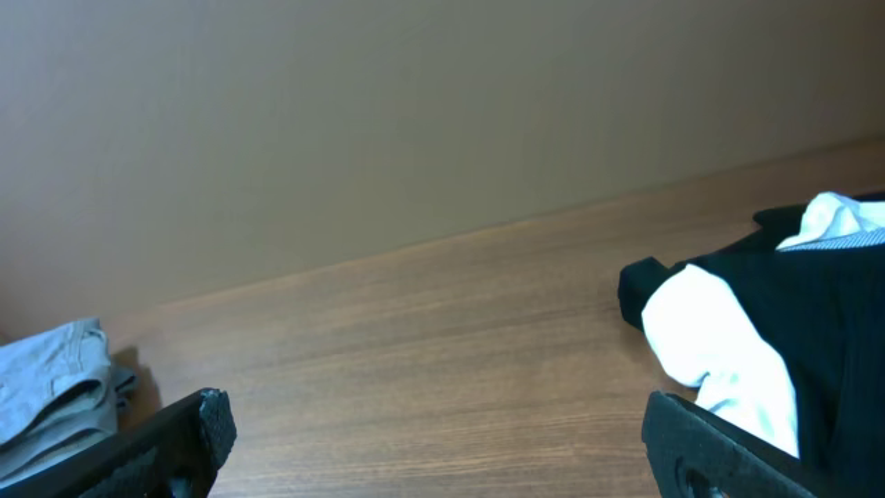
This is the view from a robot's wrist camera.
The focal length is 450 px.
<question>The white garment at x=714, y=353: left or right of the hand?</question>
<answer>right</answer>
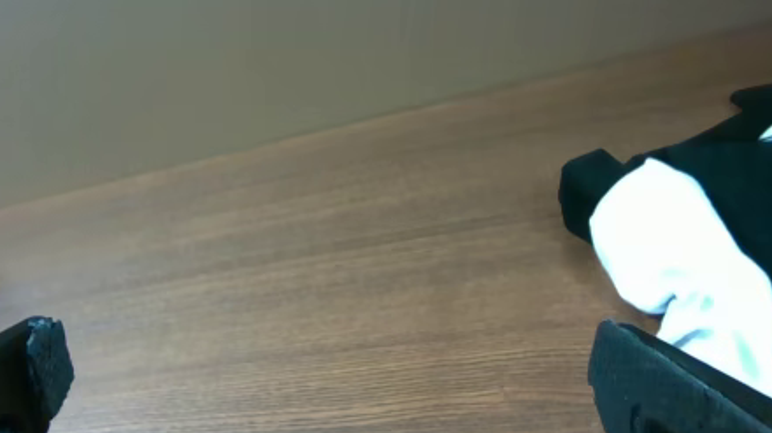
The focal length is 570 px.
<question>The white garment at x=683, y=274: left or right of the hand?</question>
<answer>right</answer>
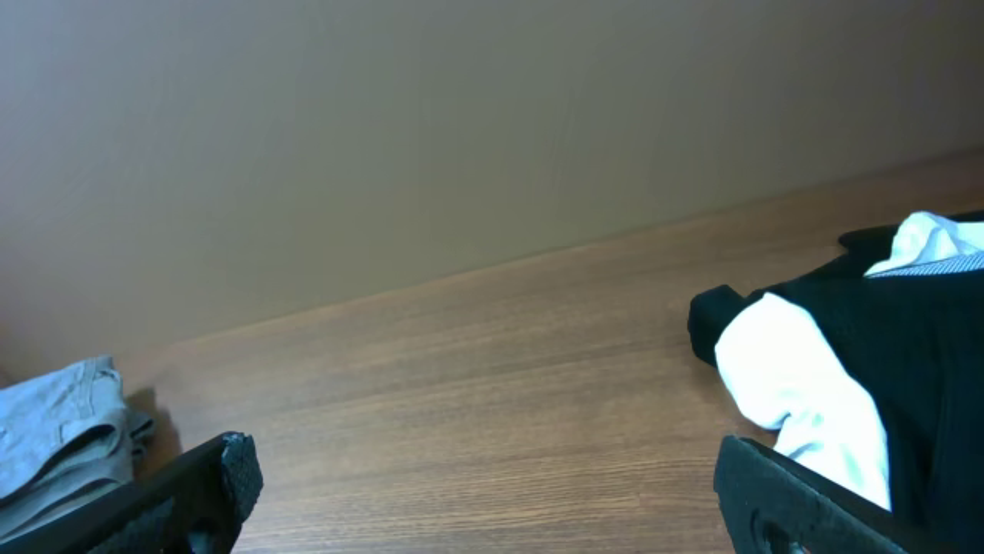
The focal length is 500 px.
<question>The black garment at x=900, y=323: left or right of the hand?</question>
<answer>right</answer>
